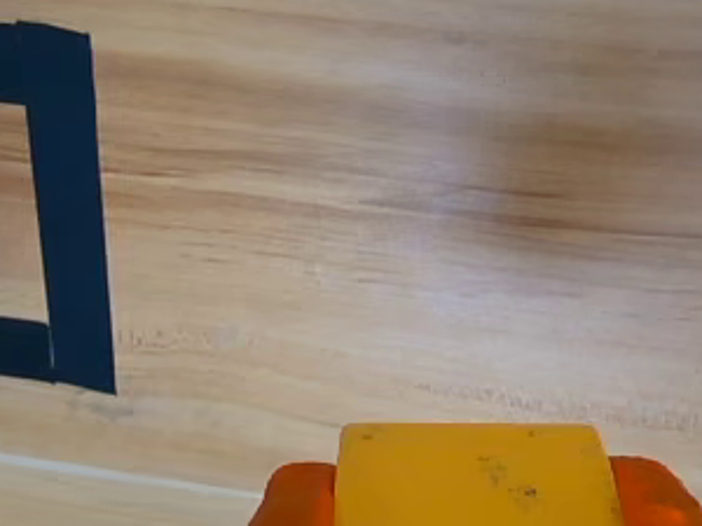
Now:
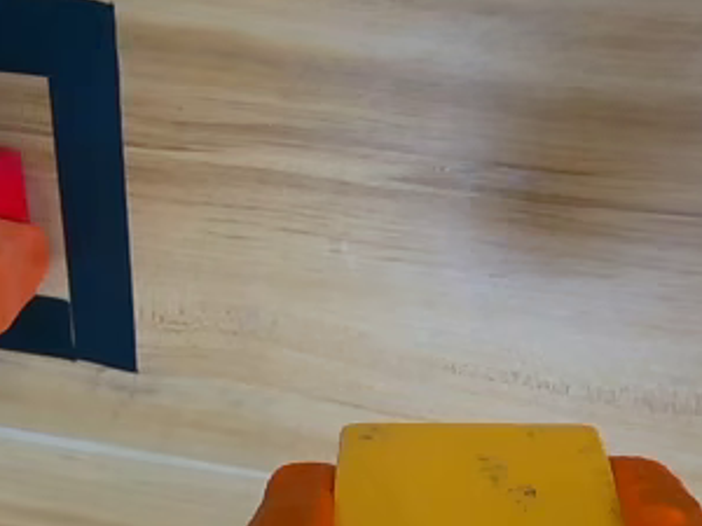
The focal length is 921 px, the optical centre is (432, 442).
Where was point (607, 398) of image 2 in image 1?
[578, 414]
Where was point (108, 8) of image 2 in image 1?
[84, 38]
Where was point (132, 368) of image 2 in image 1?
[111, 390]
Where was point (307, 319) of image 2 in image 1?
[283, 340]
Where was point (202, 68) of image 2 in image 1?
[177, 96]
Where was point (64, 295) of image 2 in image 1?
[43, 318]
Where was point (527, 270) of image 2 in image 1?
[498, 290]
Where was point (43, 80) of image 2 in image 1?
[20, 108]
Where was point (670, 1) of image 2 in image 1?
[631, 29]
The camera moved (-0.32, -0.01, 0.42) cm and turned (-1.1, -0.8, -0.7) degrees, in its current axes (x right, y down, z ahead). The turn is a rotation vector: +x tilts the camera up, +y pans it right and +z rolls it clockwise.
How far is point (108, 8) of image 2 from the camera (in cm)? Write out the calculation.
In image 1: (84, 38)
Lens distortion: small
Without the rotation = (84, 38) rotated by (1.1, 0.8, 0.7) degrees = (101, 15)
Parallax in x = 101 − 108 = -7 px, too small to triangulate
Estimated depth ≈ 22.7 cm
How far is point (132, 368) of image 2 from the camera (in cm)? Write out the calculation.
In image 1: (111, 390)
Lens distortion: small
Without the rotation = (111, 390) rotated by (1.1, 0.8, 0.7) degrees = (126, 369)
Parallax in x = 126 − 132 = -6 px, too small to triangulate
Estimated depth ≈ 27.7 cm
